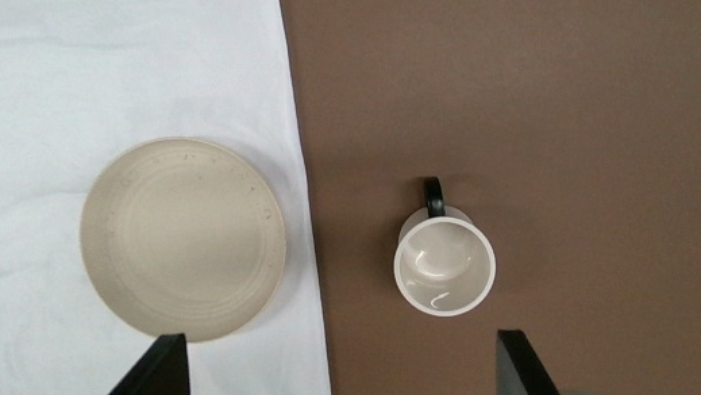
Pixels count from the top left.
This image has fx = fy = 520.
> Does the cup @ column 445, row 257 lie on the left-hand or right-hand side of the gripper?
Right, judging by the image.
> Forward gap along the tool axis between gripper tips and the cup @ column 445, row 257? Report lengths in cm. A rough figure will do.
40 cm from the fingertips.
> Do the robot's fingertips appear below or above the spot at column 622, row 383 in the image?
In the image, the robot's fingertips are above the spot at column 622, row 383.
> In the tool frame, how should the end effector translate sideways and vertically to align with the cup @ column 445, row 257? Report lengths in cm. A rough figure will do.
The gripper should go 9 cm right and 10 cm down.
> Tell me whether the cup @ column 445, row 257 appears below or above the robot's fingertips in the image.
The cup @ column 445, row 257 appears above the robot's fingertips in the image.
